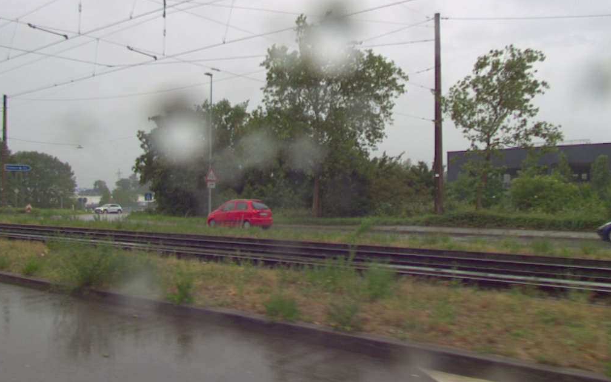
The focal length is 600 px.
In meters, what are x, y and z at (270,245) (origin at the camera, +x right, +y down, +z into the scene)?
(-1.02, 1.55, 17.62)

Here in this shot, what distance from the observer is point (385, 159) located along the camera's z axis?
1798 inches

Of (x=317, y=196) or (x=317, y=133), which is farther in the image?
(x=317, y=196)

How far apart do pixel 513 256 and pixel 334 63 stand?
81.2ft

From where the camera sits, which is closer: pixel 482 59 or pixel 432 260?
pixel 432 260

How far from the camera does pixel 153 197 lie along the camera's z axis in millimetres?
69097

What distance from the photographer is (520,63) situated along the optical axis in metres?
29.3

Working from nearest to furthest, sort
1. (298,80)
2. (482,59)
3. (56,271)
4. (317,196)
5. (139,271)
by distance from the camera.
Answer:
1. (139,271)
2. (56,271)
3. (482,59)
4. (298,80)
5. (317,196)

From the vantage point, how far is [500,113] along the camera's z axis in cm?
3045

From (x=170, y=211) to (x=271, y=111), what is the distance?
26164mm

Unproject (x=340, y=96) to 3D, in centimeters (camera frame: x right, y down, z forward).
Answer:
(216, -575, 3786)

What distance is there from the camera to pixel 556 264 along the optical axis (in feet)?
41.5

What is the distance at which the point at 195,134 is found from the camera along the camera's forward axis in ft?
186

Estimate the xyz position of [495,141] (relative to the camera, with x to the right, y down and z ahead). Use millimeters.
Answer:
(9290, -2369, 29894)

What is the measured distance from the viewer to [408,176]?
46203 mm

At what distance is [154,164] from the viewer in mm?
59063

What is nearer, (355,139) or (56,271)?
(56,271)

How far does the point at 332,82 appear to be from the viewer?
42.7m

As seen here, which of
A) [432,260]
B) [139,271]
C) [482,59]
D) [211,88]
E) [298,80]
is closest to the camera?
[139,271]

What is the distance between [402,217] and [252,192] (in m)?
18.7

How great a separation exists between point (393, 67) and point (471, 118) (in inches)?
415

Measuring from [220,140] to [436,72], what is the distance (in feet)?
88.5

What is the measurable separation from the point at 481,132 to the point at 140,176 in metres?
46.9
